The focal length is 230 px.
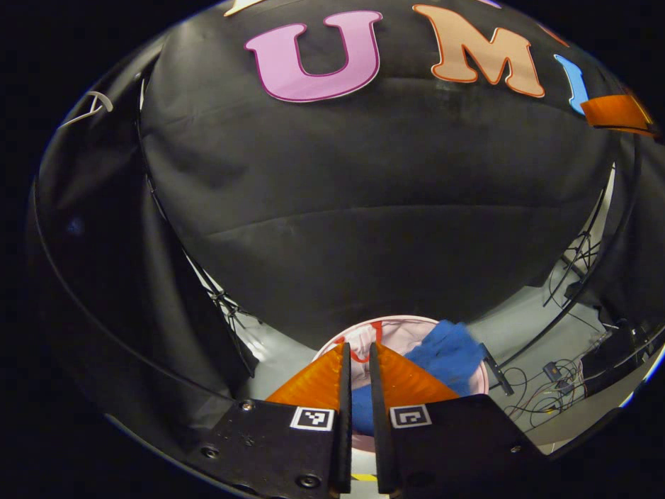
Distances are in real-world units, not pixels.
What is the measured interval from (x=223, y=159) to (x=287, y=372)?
95.9 centimetres

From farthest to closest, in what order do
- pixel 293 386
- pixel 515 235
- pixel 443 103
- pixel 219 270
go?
pixel 219 270 > pixel 515 235 > pixel 443 103 > pixel 293 386

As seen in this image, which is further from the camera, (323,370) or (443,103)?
(443,103)

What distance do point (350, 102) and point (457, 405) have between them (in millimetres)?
522

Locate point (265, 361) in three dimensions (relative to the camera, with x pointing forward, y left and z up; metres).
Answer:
(0.932, 0.336, -0.600)

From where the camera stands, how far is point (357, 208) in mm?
513

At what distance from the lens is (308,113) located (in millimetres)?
398

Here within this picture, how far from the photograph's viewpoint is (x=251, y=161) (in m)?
0.460

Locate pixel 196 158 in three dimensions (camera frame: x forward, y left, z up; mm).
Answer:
(449, 346, 255)

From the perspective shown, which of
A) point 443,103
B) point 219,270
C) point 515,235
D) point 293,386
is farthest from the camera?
point 219,270

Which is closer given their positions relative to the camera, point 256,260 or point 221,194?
point 221,194

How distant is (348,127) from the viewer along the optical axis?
412 millimetres

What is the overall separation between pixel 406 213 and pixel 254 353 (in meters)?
0.998

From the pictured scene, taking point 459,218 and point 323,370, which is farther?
point 459,218

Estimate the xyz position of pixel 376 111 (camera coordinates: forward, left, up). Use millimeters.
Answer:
(383, -82, 326)

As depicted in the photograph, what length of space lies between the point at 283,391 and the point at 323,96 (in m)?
0.524

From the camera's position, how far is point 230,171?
18.60 inches

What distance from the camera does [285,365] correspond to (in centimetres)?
90.0

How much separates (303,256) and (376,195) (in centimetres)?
25.8

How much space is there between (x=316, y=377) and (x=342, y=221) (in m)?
0.462

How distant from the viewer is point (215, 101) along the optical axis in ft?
1.216

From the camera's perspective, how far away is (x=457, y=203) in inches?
18.94

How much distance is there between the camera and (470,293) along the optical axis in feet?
2.168
